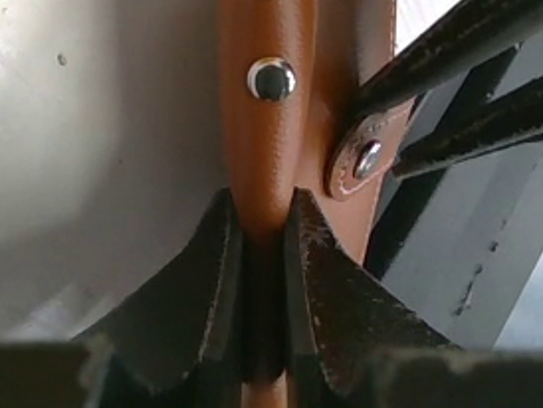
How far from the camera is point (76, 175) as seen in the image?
0.131 m

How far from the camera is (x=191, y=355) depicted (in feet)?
0.251

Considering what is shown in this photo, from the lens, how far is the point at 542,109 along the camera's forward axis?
0.146 meters

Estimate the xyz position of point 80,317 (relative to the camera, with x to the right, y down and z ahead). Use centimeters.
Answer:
(-3.5, 2.0, 14.5)

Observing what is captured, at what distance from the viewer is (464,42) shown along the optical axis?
146 millimetres

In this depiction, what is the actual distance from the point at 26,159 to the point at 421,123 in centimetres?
13.6

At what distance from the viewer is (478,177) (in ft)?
0.895

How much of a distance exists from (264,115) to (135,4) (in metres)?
0.028

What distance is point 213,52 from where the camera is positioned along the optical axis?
147 millimetres

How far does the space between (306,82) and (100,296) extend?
0.055 metres

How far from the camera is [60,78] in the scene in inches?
4.75

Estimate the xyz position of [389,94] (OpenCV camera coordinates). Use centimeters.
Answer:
(2.4, -2.3, 16.3)

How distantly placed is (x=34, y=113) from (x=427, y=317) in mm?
190

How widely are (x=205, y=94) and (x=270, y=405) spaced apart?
0.191 feet

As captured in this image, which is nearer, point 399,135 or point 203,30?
point 203,30

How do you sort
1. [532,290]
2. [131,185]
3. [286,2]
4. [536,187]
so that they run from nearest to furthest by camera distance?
[286,2] → [131,185] → [536,187] → [532,290]

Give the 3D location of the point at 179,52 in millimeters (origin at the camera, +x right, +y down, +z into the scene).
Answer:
(-17, -27, 140)

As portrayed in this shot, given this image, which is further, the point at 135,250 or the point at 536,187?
the point at 536,187

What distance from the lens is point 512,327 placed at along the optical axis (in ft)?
1.233

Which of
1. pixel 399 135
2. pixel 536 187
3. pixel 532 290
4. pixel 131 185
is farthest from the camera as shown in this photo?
pixel 532 290

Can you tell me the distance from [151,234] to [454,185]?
0.442 ft

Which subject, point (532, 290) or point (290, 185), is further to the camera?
point (532, 290)

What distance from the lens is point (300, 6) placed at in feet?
0.398
